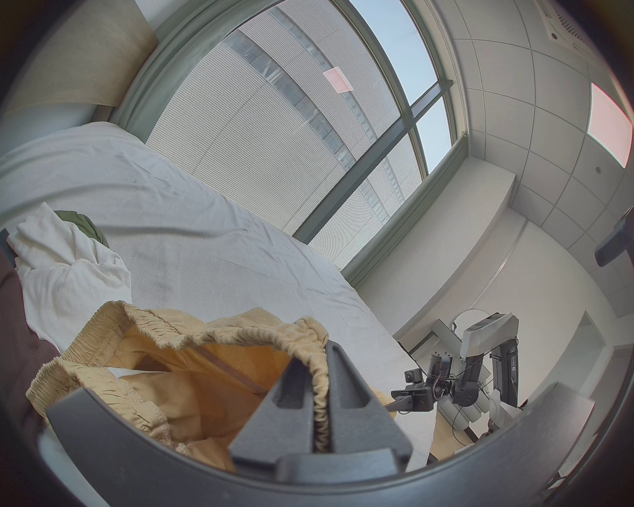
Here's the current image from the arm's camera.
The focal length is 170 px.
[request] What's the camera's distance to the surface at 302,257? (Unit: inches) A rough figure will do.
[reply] Around 42 inches.
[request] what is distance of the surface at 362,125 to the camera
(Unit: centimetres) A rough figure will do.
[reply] Around 123 centimetres.
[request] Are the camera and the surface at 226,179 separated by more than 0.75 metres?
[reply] Yes.
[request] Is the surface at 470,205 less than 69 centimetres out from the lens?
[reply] No.
